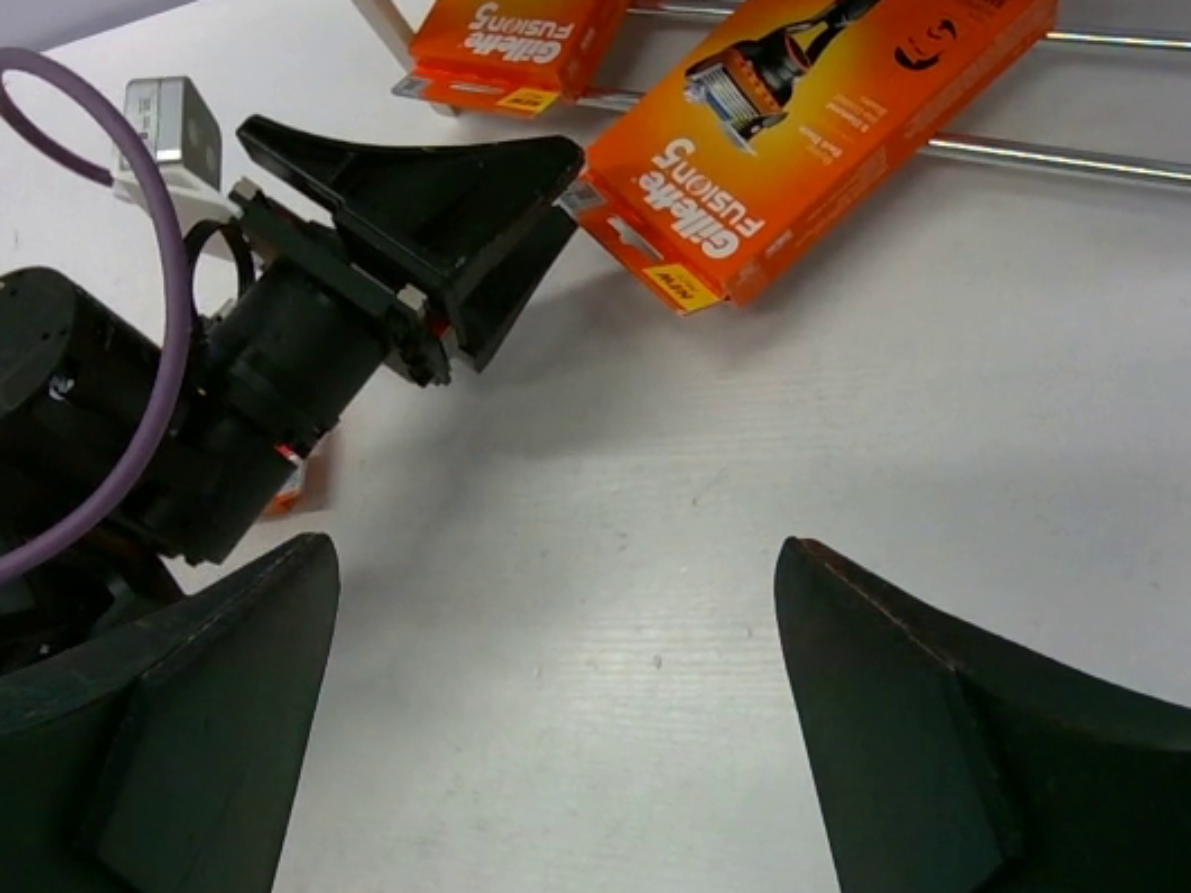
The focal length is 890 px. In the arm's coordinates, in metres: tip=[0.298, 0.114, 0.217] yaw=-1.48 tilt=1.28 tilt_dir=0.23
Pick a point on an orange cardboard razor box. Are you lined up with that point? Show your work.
Orange cardboard razor box: at (902, 12)
Going straight down, the gripper lands at: (785, 676)
Gap right in the image ≈ 0.081 m
Gap up in the image ≈ 0.252 m
Image right, in the arm's axes = (cos(yaw), sin(yaw)) = (cos(-1.48), sin(-1.48)) = (0.091, -0.996)
Image up, in the arm's axes = (-sin(yaw), cos(yaw)) = (0.996, 0.091)
Move = gap right × image right + gap up × image up = 0.081 × (0.091, -0.996) + 0.252 × (0.996, 0.091) = (0.258, -0.058) m
Target = tip + move = (0.298, 0.114) + (0.258, -0.058) = (0.556, 0.056) m
Distance to move = √(0.258² + (-0.058)²) = 0.264 m
Lined up (within 0.02 m)? 0.264 ≥ 0.02, so no
